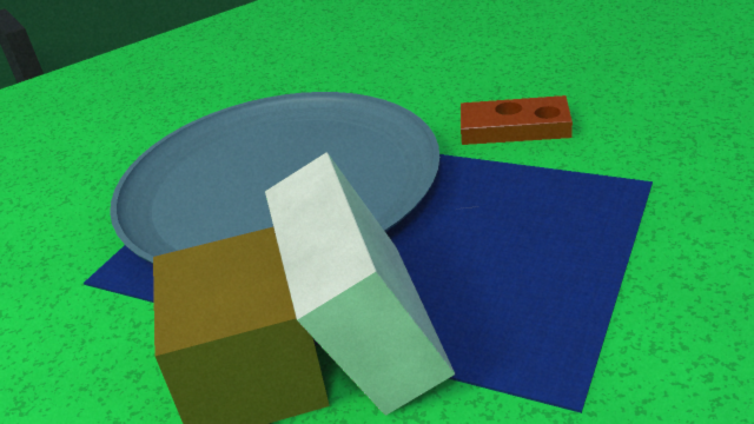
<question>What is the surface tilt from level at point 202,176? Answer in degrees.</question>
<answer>0 deg</answer>
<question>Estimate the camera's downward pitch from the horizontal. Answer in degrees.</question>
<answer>35 deg</answer>
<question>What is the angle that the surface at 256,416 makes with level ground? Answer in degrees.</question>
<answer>90 deg</answer>
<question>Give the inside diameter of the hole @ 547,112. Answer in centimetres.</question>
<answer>2.1cm</answer>
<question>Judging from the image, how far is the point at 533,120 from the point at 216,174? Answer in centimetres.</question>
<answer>26.7cm</answer>
